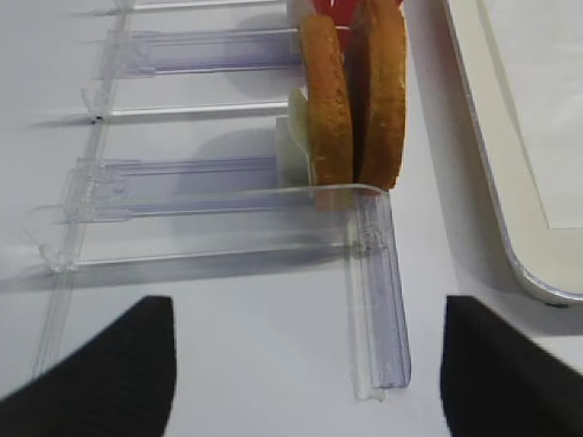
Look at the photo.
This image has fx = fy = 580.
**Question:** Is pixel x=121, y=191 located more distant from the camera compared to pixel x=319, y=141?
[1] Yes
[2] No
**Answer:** [1]

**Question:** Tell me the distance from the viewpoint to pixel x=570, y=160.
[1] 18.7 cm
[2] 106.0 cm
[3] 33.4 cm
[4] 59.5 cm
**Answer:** [3]

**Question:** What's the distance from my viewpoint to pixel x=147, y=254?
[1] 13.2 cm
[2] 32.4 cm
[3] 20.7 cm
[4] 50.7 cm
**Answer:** [2]

